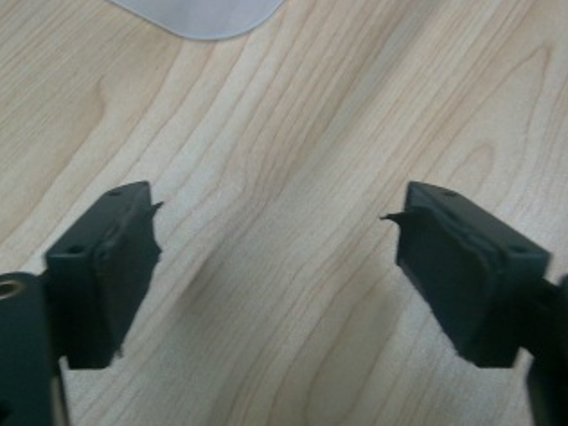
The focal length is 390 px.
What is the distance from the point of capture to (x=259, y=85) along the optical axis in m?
0.144

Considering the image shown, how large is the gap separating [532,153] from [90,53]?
16.6 cm

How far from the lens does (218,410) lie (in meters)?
0.104

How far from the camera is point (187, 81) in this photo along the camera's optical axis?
5.70 inches

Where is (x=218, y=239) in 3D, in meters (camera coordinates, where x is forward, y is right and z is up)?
(0.122, -0.021, -0.009)

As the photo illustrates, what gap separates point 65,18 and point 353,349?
172 mm

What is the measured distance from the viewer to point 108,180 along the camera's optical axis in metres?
0.130

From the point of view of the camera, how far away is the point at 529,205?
127 millimetres

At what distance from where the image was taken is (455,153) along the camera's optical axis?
0.133m

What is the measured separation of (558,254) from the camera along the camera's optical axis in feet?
0.397

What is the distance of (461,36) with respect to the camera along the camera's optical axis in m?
0.151

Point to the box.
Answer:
[202, 11]

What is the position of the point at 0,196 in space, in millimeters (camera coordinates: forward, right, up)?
(128, -99, 6)

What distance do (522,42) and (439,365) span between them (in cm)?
12.0

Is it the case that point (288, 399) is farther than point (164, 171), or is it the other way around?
point (164, 171)

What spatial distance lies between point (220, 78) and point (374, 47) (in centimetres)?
5.9

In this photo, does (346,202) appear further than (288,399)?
Yes
